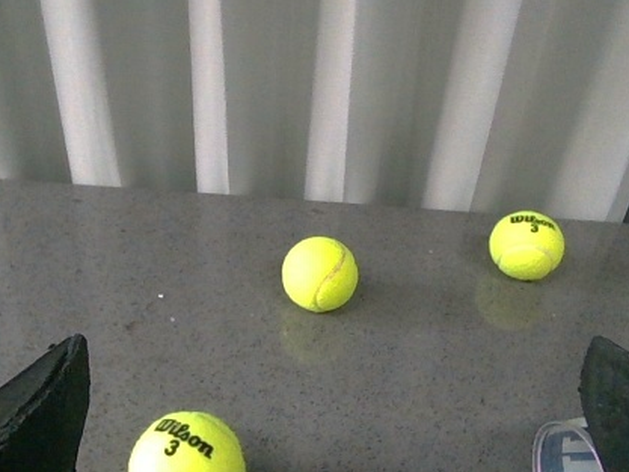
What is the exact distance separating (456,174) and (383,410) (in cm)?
34.4

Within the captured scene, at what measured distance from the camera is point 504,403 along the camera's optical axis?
0.469 metres

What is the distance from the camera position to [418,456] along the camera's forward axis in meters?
0.417

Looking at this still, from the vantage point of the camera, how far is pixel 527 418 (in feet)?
1.500

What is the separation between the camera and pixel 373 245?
65.1 centimetres

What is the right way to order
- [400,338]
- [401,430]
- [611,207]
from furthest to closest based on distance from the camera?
[611,207] → [400,338] → [401,430]

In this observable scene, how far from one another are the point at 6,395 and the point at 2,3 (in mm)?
674

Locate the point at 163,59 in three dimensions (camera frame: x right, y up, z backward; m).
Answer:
(-0.165, 0.193, -0.648)

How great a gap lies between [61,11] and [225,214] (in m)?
0.273

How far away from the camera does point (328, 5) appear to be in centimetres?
60.3

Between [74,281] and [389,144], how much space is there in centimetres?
37.2

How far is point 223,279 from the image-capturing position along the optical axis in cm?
57.2

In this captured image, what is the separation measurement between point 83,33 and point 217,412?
42.0cm

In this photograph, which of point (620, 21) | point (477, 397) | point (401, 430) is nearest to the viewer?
point (401, 430)

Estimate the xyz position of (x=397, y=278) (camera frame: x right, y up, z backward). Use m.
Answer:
(0.081, -0.042, -0.601)

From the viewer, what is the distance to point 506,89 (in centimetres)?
64.7

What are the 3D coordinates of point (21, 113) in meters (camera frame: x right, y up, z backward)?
(-0.348, 0.145, -0.692)

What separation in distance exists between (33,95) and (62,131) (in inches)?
2.02

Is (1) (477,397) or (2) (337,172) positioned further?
(2) (337,172)

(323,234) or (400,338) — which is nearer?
(400,338)

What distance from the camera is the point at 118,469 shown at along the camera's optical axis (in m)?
0.383

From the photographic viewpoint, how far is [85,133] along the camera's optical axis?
67.6 centimetres

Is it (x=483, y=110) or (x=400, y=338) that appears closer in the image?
(x=400, y=338)
